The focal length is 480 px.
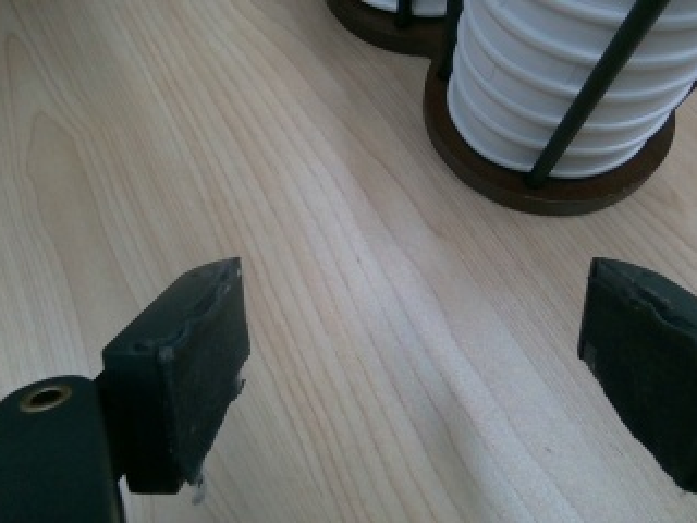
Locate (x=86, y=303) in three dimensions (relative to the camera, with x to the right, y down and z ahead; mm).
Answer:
(-101, 16, 188)

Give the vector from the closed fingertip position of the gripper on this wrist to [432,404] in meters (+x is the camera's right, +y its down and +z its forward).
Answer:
(0.014, 0.043, 0.052)

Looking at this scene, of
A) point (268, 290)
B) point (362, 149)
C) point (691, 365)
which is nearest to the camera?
point (691, 365)

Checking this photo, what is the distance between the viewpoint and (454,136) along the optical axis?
0.645ft

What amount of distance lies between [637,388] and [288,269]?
134mm

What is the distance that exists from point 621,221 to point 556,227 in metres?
0.028

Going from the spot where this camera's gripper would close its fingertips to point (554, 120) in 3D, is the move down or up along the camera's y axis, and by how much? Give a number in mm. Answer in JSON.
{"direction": "up", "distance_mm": 53}

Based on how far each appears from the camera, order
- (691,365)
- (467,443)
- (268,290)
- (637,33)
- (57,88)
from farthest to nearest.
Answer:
(57,88) > (268,290) > (467,443) > (637,33) > (691,365)

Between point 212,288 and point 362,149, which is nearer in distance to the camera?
point 212,288

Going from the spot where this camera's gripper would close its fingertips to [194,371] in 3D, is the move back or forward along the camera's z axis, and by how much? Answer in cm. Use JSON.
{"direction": "back", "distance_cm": 3.8}

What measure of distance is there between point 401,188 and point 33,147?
0.548 ft

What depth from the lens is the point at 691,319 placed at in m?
0.068

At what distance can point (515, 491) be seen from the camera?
0.151 meters

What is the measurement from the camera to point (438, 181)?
0.200 metres

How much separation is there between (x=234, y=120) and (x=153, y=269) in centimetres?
7.7

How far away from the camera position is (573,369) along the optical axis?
0.165 metres

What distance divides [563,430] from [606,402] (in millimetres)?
19

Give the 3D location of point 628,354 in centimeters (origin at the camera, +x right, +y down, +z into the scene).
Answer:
(4.9, 1.6, 8.0)

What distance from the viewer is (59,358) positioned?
0.590ft

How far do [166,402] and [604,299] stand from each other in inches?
3.03

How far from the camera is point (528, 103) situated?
154mm

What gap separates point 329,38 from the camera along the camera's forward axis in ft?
0.780

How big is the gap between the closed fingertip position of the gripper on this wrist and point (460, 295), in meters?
0.074

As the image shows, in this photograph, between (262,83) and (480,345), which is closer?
(480,345)

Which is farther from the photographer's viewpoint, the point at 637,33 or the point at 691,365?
the point at 637,33

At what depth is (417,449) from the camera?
158mm

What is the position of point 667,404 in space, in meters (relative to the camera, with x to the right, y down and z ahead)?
(0.050, 0.022, 0.070)
